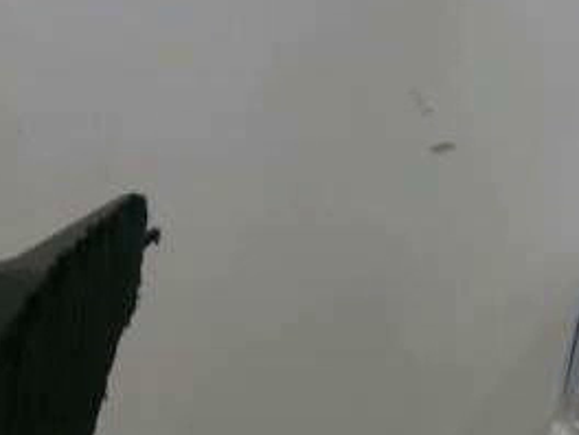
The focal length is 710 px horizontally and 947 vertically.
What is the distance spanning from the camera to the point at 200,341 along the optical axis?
14.67 inches

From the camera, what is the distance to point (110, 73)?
35.4cm

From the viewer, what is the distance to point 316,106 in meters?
0.348

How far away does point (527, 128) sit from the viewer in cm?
34.1

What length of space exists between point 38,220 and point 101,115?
0.172 feet

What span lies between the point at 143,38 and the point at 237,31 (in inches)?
1.78

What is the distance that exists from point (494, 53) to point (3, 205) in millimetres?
249

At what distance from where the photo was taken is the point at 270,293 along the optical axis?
1.198 ft

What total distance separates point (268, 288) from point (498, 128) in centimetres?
13.0

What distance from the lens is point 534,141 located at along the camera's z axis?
0.342 metres

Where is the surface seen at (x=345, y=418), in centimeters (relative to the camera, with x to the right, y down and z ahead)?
(3.0, 7.9, 37.3)

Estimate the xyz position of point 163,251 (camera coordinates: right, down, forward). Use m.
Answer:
(-0.062, 0.012, 0.366)

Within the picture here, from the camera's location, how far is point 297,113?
34.9cm

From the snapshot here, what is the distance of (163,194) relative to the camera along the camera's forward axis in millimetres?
362

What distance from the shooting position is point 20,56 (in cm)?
35.6

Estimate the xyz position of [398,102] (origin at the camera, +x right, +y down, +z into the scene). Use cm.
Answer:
(5.4, -4.3, 34.4)

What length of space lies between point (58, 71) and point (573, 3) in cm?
25.0

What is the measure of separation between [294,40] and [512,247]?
5.24 inches
